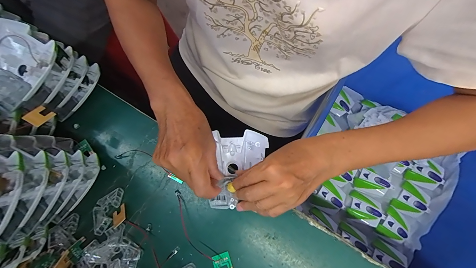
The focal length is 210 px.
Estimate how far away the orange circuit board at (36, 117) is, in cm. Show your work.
Opposite edges: (21, 118), (55, 113)
Actual size: about 4.5 cm
Size in pixels = sqrt((55 - 21)^2 + (118 - 113)^2) = 34 px
Depth = focal length * actual size / size in pixels = 210 * 4.5 / 34 = 27.8 cm
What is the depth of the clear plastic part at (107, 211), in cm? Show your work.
Opposite edges: (118, 187), (96, 235)
Actual size: about 7.8 cm
Size in pixels = sqrt((118 - 96)^2 + (235 - 187)^2) = 53 px
Depth = focal length * actual size / size in pixels = 210 * 7.8 / 53 = 30.9 cm
